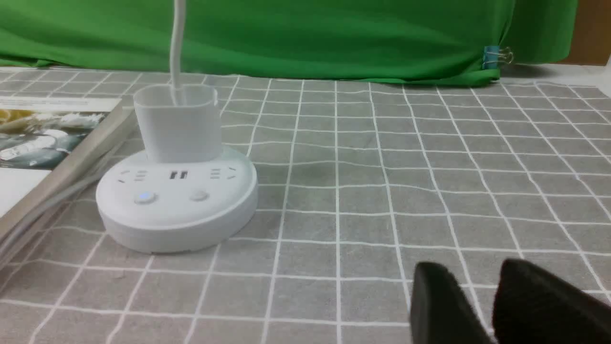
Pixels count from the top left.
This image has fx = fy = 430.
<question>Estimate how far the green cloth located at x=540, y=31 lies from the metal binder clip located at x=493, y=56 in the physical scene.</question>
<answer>approx. 79 mm</answer>
